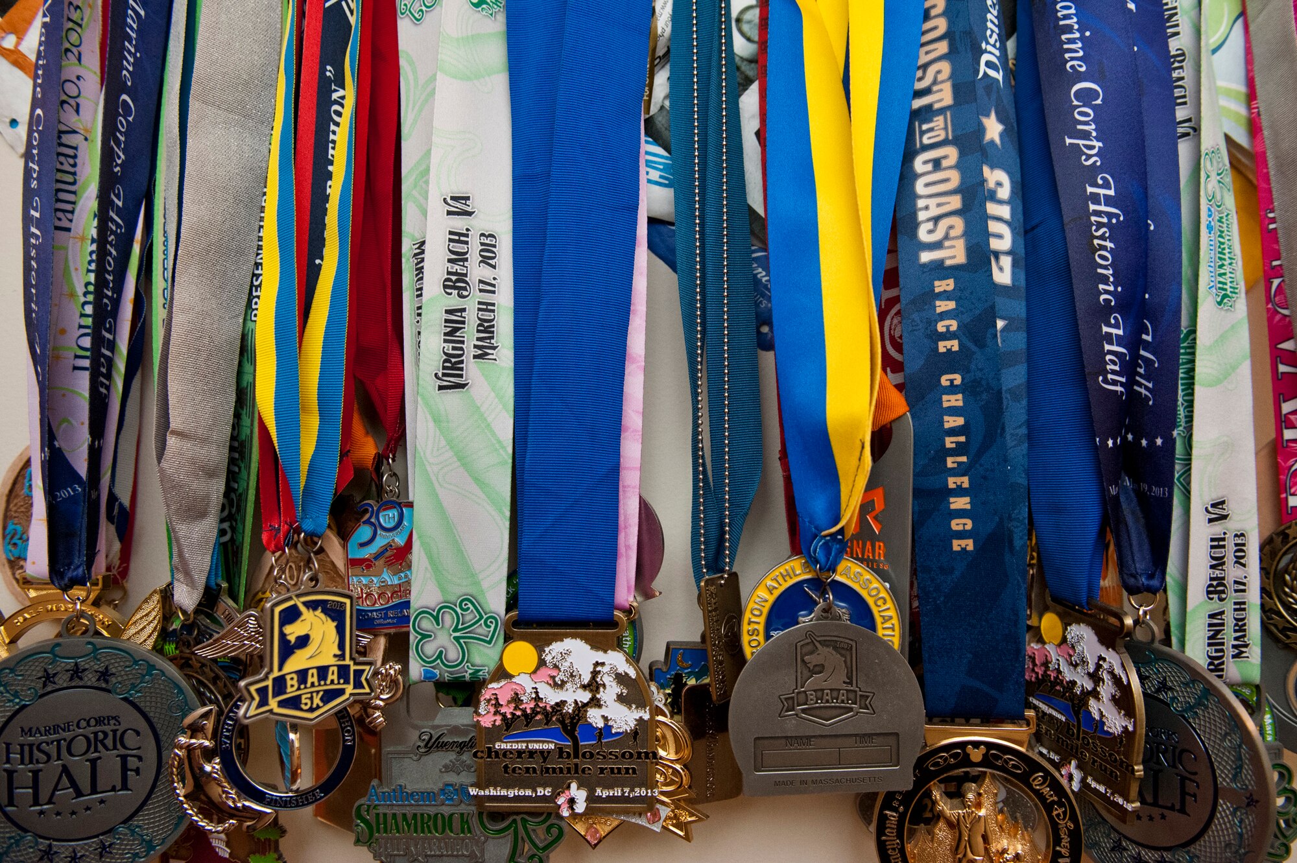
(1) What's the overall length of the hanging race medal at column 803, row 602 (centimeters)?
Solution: 6.0 cm
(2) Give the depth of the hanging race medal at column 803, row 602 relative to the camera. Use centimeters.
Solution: 34.3 cm
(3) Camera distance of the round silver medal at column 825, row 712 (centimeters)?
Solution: 32.7 cm
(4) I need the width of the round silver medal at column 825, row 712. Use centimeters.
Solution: 6.9 cm
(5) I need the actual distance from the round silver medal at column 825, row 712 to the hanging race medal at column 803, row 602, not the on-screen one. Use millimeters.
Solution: 40 mm
